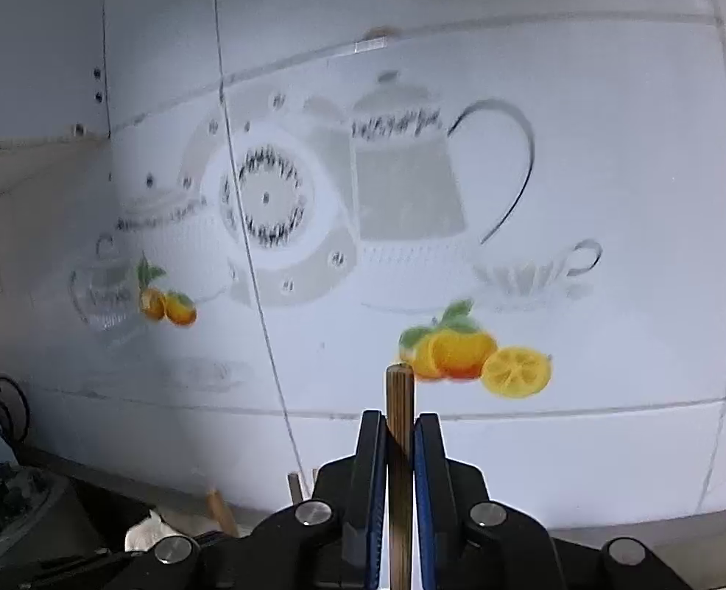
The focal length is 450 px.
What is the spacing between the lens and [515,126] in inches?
9.24

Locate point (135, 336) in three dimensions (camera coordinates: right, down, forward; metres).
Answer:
(-0.209, 0.037, 0.376)

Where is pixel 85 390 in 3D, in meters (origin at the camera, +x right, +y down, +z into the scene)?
(-0.315, 0.105, 0.433)

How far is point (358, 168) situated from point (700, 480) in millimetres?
339

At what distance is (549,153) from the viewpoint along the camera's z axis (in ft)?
0.764

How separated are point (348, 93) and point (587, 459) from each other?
295 millimetres

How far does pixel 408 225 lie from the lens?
271 millimetres

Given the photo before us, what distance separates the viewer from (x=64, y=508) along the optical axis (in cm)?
36.2

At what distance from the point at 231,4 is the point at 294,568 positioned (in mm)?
331

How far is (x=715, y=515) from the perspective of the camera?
24.6 centimetres

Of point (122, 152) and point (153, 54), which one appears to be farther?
point (122, 152)

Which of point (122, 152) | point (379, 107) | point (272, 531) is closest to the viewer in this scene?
point (272, 531)

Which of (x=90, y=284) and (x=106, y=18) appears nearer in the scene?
(x=106, y=18)

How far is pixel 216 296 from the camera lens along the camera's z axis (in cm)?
33.1

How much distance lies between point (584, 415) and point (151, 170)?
14.44 inches

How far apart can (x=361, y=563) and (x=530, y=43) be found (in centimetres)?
26.0

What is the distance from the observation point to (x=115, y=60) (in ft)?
0.998

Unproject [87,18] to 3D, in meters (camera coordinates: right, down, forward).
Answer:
(-0.244, -0.238, 0.282)

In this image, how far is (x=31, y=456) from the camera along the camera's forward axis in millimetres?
516

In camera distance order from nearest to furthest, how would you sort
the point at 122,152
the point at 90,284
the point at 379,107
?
the point at 379,107 < the point at 122,152 < the point at 90,284

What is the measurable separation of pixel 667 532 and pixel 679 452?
70mm

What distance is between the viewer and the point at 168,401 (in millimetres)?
386

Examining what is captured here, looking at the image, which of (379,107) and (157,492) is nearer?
(379,107)
